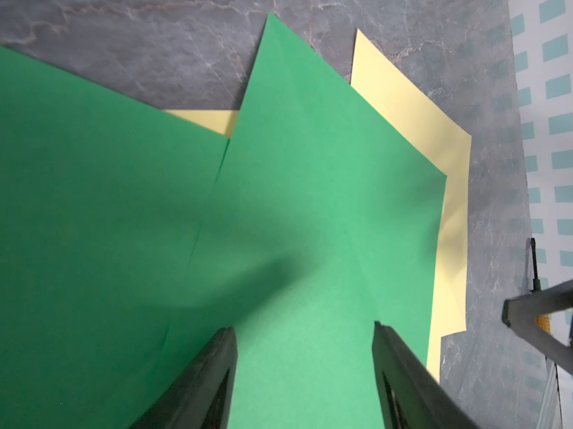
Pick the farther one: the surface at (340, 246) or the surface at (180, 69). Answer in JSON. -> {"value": "surface at (340, 246)"}
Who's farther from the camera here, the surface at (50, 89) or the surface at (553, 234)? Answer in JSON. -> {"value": "surface at (553, 234)"}
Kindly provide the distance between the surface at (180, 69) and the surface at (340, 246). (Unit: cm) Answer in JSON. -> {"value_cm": 10.6}
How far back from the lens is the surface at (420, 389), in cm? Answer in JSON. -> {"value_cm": 6.2}
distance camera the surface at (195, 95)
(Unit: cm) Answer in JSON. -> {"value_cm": 9.4}
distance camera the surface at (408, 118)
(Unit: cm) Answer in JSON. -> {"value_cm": 18.0}
